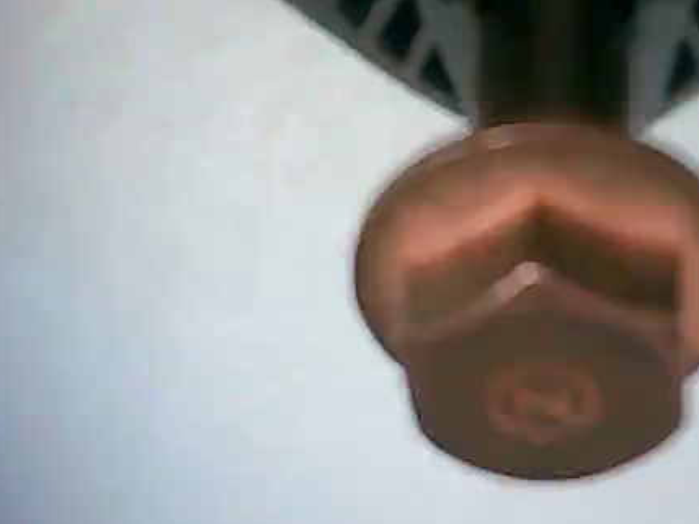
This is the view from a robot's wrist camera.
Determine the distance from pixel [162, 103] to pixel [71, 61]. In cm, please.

about 3.8 centimeters

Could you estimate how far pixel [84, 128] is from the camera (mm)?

about 290 millimeters

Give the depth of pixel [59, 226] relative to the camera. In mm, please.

about 292 millimeters

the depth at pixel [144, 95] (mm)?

about 289 millimeters

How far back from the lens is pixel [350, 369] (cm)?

about 28.9 centimeters

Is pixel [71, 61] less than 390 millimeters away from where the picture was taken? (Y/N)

Y

